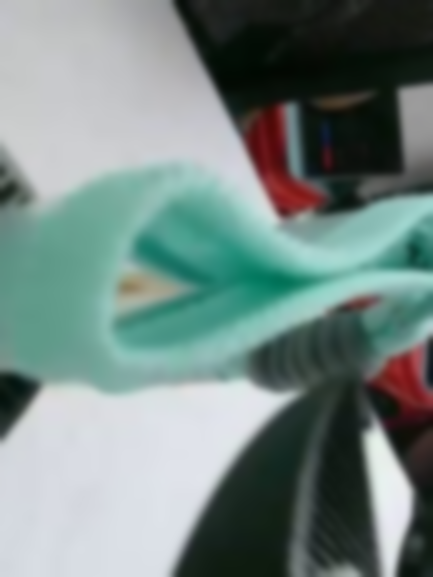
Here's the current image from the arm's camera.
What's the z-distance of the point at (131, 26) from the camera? 0.405 meters
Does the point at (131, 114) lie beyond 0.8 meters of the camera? no
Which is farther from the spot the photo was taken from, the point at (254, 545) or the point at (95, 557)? the point at (95, 557)
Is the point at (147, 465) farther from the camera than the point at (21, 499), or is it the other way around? the point at (147, 465)
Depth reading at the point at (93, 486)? 0.334 meters
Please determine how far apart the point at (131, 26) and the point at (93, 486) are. 0.248 meters
